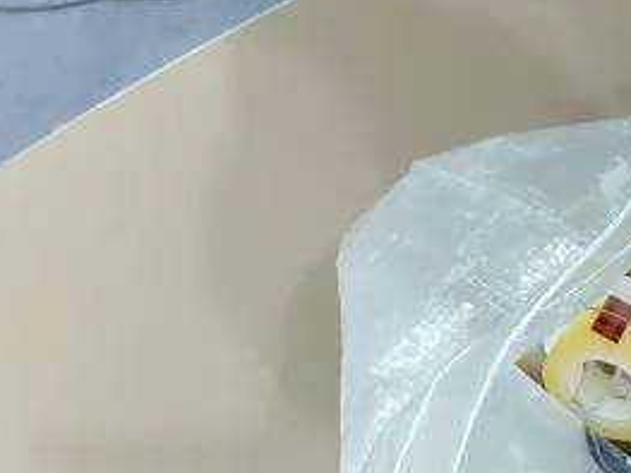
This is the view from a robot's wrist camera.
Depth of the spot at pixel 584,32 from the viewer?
39.3 centimeters.

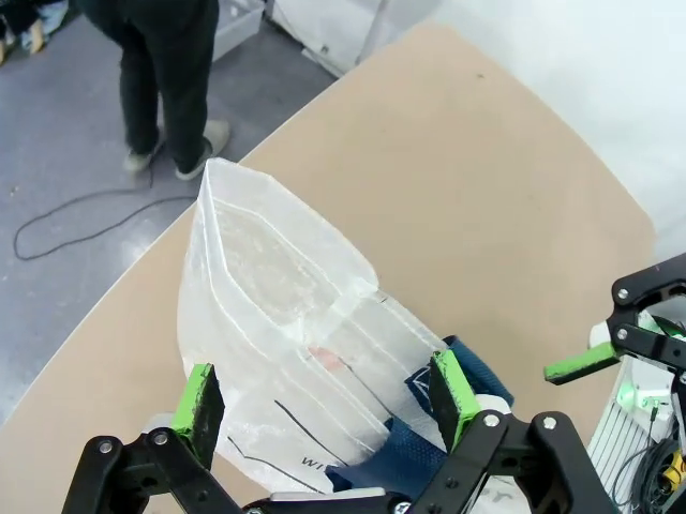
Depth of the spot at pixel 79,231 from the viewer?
119.4 centimeters.

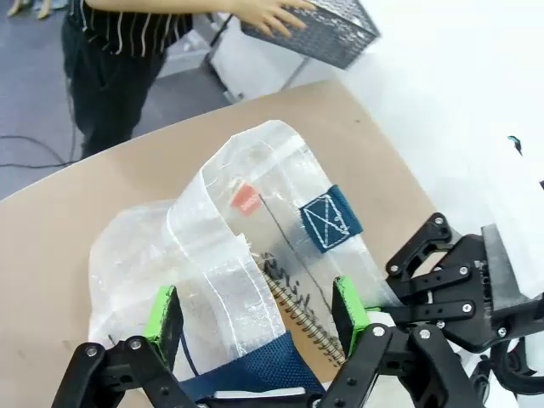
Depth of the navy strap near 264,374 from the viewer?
13.2 centimeters.

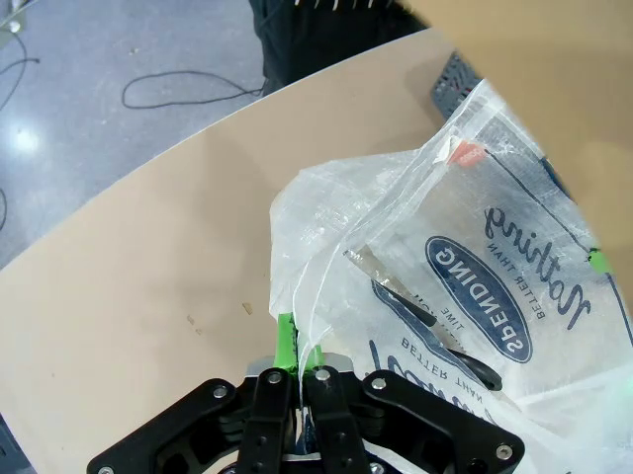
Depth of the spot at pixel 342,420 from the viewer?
8.3 centimeters.

